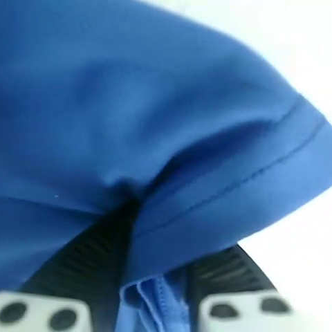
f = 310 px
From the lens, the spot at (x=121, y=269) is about 10.0 cm away.
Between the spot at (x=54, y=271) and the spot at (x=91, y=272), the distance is 1.0 cm.
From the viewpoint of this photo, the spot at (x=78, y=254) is 9.7 cm away.
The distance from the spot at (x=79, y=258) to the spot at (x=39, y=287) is 1.4 cm.
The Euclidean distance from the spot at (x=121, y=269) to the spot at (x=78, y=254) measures 1.4 cm.
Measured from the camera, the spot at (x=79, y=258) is 9.6 cm away.
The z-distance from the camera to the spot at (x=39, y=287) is 8.5 cm.
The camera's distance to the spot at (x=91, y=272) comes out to 9.1 cm.
